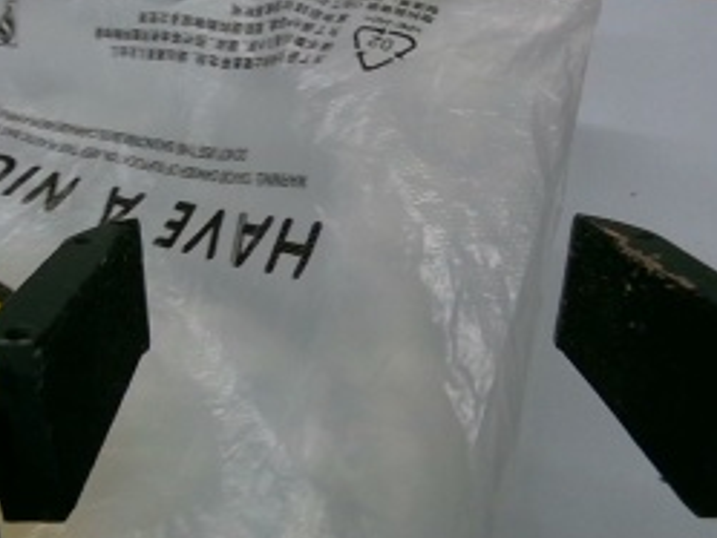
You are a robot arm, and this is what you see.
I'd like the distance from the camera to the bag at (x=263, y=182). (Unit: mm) Estimated at 161 millimetres.
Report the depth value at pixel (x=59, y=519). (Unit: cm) Roughly 7.1 centimetres from the viewpoint.
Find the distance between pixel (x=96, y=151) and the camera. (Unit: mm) Close to 190 millimetres.
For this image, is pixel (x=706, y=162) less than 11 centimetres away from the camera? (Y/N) N
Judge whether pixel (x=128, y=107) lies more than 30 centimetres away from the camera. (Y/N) N
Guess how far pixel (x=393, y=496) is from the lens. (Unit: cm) Looks like 14.3 centimetres.
